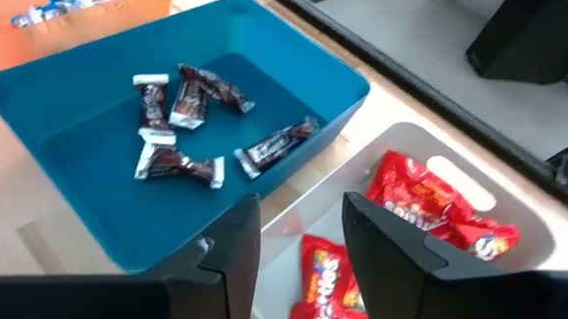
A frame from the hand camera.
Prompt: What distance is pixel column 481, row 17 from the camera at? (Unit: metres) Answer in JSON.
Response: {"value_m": 2.548}

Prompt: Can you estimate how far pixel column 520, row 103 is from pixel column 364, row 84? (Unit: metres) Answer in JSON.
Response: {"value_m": 2.199}

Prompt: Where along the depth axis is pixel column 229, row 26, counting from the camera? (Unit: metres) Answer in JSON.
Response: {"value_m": 0.362}

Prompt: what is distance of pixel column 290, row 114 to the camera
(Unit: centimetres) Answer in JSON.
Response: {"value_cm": 34.9}

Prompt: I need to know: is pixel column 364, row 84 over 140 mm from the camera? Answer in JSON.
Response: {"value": true}

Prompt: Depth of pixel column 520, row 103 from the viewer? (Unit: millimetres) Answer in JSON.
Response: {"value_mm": 1991}

